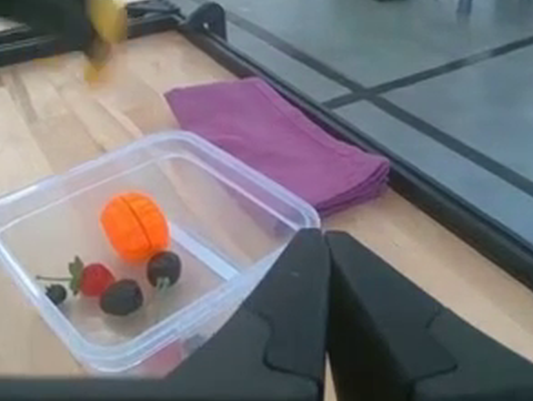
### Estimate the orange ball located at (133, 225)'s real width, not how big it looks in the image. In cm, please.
4.0

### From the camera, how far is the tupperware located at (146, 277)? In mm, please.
417

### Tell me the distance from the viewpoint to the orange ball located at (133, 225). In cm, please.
41.0

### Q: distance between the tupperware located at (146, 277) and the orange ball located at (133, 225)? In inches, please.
1.5

